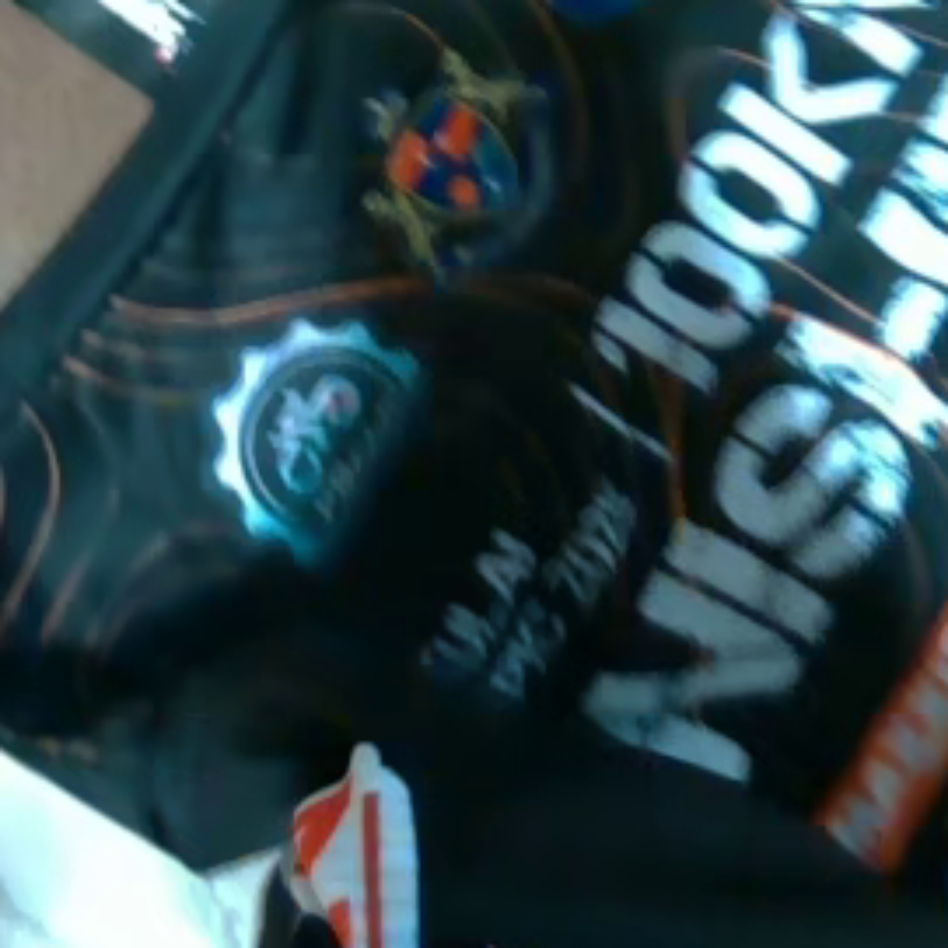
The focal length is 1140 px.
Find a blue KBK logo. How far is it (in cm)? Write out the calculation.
Pixel: (313, 407)
Edge pixels: (243, 520), (361, 326)
Span in the image = √((361 − 243)² + (520 − 326)²) = 227 px
Physical span ≈ 5.3 cm
Depth = focal length × physical span ÷ span in the image = 1140 × 5.3 ÷ 227 = 26.6 cm
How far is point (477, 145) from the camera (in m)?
0.261
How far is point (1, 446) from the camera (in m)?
0.259
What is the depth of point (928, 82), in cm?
27.4
